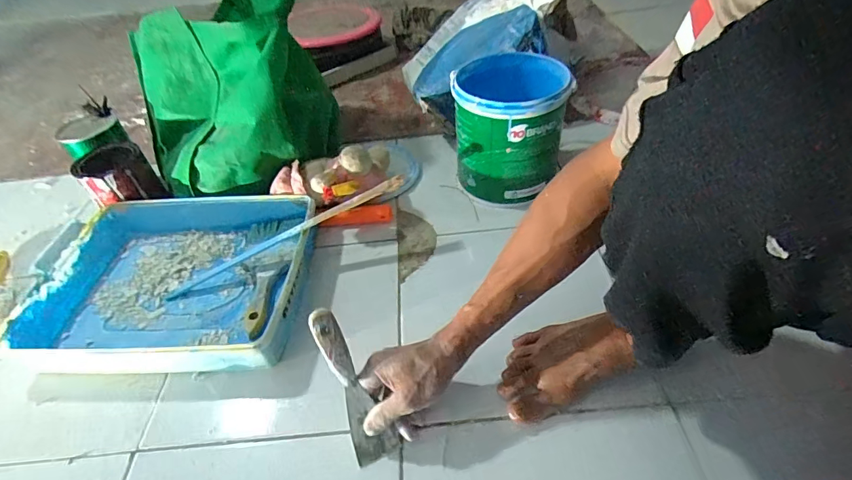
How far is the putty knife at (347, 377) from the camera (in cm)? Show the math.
Opposite edges: (325, 308), (380, 459)
Real size across the line of sight: about 16.8 cm
Size in pixels = sqrt((380 - 325)^2 + (459 - 308)^2) = 161 px
Focal length: about 430 px
Depth = focal length * real size / size in pixels = 430 * 16.8 / 161 = 44.9 cm
